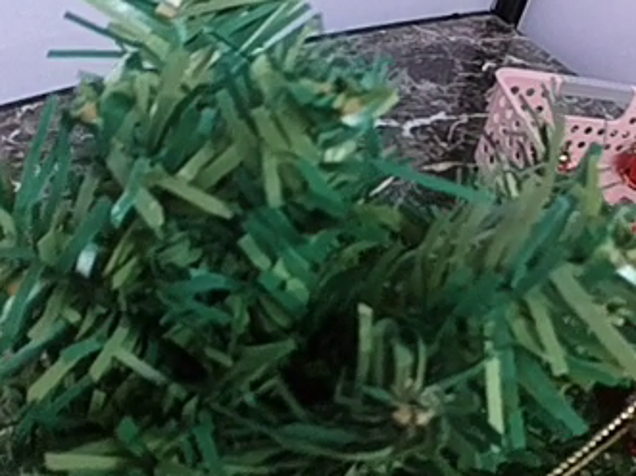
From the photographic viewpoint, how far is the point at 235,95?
0.312 ft

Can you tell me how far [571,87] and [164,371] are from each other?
1.615 feet

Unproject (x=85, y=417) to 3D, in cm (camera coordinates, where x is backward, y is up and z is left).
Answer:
(-9.3, -2.7, 3.5)

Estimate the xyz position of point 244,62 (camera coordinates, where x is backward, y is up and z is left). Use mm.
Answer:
(-101, 27, 12)

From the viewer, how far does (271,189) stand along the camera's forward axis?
8.9 cm

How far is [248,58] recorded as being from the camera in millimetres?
101

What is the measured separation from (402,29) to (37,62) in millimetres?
380

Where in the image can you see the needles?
(287, 261)

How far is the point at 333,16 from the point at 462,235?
629 millimetres

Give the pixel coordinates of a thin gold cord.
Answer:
[573, 463]

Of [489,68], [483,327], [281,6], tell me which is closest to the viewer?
[483,327]

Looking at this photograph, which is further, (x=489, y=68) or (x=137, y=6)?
(x=489, y=68)

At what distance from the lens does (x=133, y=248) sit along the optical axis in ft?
0.297

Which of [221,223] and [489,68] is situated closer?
[221,223]

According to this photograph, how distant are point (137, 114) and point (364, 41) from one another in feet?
1.916

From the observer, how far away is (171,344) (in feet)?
0.308

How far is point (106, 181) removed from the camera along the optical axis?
0.093m

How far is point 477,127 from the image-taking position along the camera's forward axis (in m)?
0.574

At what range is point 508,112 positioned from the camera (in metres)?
0.488
